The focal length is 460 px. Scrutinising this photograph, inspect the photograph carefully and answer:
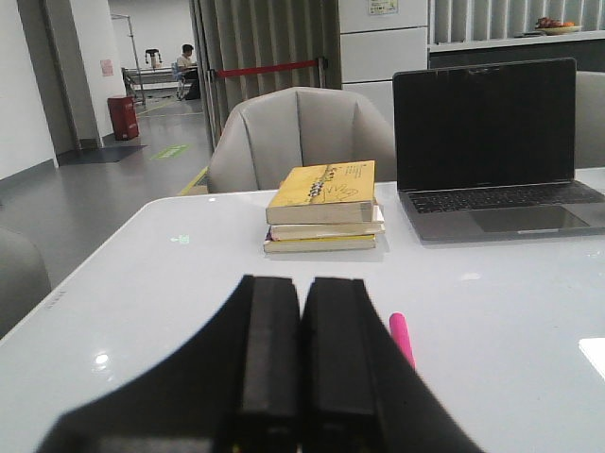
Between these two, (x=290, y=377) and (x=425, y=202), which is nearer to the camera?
(x=290, y=377)

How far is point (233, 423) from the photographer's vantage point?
0.226 feet

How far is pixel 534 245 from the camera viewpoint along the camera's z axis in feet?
1.948

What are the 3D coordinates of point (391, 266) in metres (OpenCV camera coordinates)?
(0.110, 0.076, 0.575)

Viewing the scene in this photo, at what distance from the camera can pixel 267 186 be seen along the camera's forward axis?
1.172 metres

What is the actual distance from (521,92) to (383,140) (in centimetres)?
36.4

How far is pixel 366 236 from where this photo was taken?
2.062 feet

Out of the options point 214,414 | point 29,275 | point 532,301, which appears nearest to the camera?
point 214,414

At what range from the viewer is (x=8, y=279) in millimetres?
699

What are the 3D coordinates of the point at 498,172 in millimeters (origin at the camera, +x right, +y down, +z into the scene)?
(338, -58, 806)

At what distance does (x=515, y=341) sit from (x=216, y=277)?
34.4cm

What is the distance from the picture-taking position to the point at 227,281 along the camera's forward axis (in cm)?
57.2

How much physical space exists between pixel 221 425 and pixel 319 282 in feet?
0.160

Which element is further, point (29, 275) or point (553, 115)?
point (553, 115)

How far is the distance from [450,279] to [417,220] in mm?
170

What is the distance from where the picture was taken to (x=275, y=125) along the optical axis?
3.850 ft

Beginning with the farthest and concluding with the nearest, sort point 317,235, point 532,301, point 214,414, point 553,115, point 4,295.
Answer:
1. point 553,115
2. point 4,295
3. point 317,235
4. point 532,301
5. point 214,414

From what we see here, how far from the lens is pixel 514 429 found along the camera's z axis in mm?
327

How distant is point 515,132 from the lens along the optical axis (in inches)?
31.25

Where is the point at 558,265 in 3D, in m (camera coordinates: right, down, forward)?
(0.295, 0.070, 0.542)

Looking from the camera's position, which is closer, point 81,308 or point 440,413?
point 440,413

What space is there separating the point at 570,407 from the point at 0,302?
72.1 cm

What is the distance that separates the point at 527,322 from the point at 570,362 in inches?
2.39
